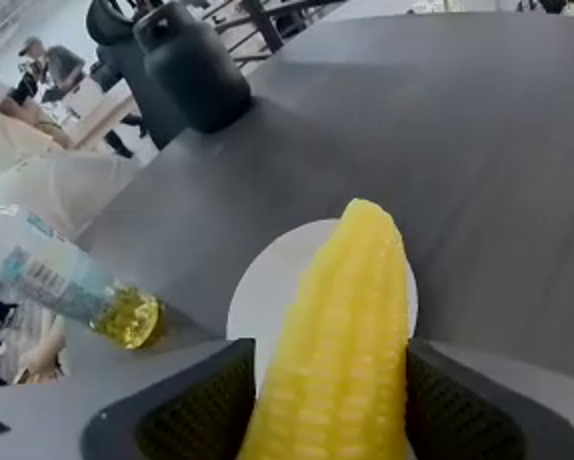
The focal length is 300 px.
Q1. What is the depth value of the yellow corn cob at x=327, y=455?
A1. 7.1 centimetres

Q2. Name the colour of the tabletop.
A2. Dark grey

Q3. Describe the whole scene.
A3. A gripper holds a yellow corn cob above a round white plate on a dark grey table. A clear bottle with a blue label and some yellow liquid is on the left, and a dark rounded container is near the table's far edge. People can be seen in the background at the upper left.

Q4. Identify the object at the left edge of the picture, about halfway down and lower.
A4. A clear bottle with yellow liquid

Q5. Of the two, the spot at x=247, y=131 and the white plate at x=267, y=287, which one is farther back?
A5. the spot at x=247, y=131

